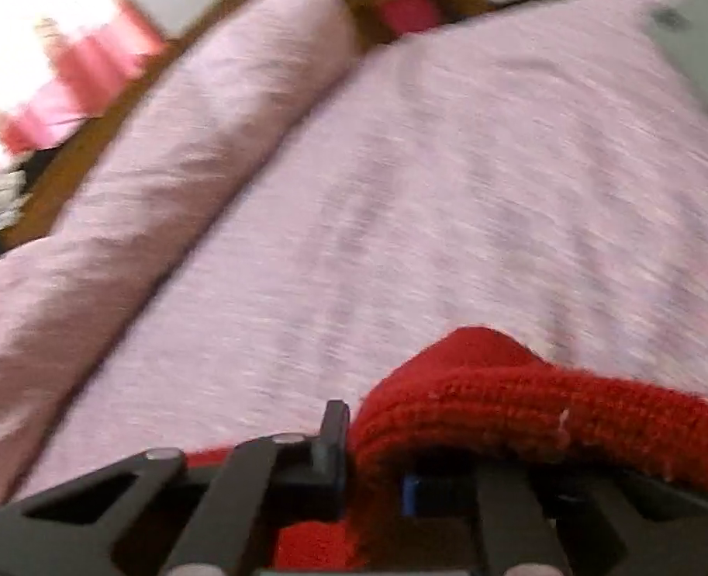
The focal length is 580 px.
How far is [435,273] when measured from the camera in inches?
13.19

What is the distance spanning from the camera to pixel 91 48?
7.756ft

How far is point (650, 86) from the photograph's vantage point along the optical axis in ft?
0.998

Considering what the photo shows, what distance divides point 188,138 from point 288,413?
54.9 cm

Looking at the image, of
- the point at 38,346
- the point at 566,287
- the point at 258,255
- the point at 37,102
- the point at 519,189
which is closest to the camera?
the point at 566,287

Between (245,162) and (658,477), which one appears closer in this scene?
(658,477)

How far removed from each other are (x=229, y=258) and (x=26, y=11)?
2441mm

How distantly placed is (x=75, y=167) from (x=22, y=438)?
1836mm

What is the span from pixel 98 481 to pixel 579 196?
10.78 inches

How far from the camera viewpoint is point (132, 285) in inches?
29.16

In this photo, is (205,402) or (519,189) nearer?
(519,189)

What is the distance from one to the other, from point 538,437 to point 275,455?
1.67 inches

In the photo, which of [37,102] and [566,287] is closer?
[566,287]

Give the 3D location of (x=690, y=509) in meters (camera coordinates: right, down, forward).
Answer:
(0.048, 0.032, 0.069)

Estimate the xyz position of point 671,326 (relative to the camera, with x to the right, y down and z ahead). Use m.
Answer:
(0.125, 0.016, 0.204)

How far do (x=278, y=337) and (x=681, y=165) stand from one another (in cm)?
29.5

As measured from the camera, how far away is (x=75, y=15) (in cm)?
229.8

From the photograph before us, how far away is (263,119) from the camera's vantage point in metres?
0.781

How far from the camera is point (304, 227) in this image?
0.537 metres

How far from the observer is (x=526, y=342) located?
25.0 cm

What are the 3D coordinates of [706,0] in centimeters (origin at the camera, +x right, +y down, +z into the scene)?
(24.4, -19.8, 30.9)

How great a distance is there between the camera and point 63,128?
7.921ft

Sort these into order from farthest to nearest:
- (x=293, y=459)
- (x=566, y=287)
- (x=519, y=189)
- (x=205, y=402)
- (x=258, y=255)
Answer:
1. (x=258, y=255)
2. (x=205, y=402)
3. (x=519, y=189)
4. (x=566, y=287)
5. (x=293, y=459)
